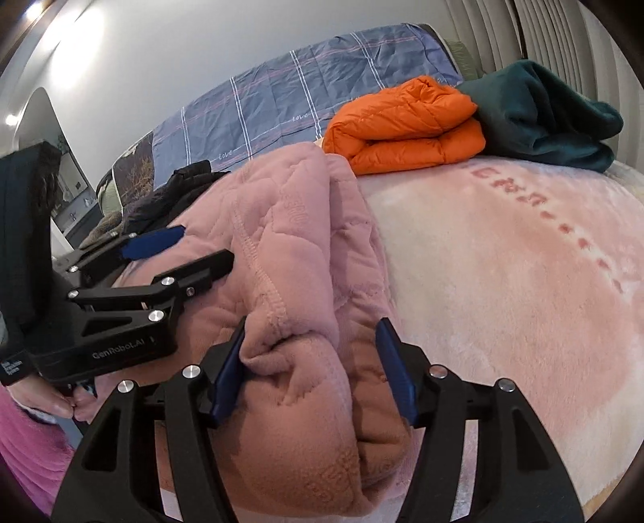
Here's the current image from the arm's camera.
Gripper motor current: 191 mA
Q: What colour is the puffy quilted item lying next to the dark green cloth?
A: The puffy quilted item is orange.
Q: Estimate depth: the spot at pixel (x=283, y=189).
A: About 148 millimetres.
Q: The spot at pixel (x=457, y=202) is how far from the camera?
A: About 198 millimetres from the camera.
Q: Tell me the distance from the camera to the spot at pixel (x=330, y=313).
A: It's about 95 millimetres away.
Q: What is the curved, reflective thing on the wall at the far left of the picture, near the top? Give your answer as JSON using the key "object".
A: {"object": "mirror"}
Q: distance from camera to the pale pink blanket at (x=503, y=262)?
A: 136 millimetres, roughly.
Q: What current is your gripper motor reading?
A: Your gripper motor current is reading 191 mA.
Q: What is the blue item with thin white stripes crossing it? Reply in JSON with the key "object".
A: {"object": "folded plaid cloth"}
